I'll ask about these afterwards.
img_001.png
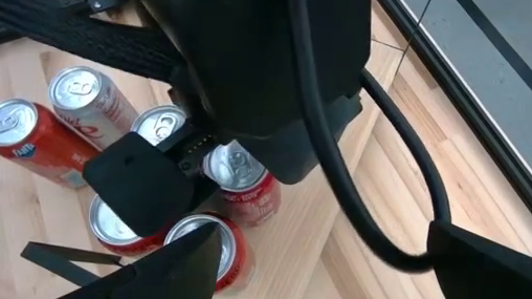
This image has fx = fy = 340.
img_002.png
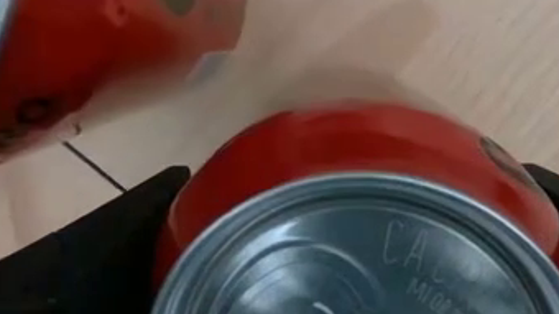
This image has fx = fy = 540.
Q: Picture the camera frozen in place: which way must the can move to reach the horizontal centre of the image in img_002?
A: left
